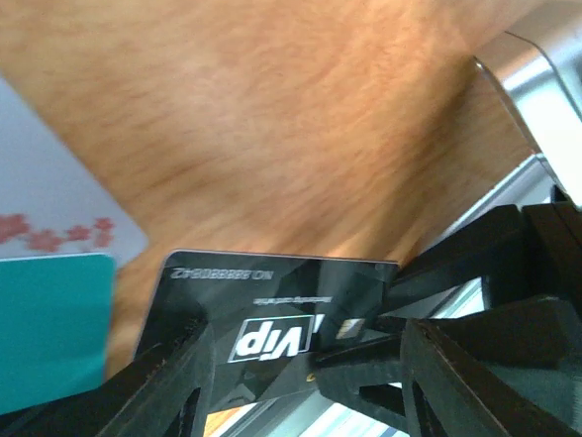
Would a person facing the camera see the teal card @ (50, 301) to the right of the black card @ (277, 308)?
A: yes
B: no
Answer: A
In a camera coordinate system whose z axis points into the scene, would the teal card @ (50, 301) sit at a higher z than the black card @ (277, 308)?
A: no
B: yes
Answer: A
Is the list [the teal card @ (50, 301), the black card @ (277, 308)] already sorted by image x from largest to smallest, with x growing rightward?
A: yes
B: no
Answer: B
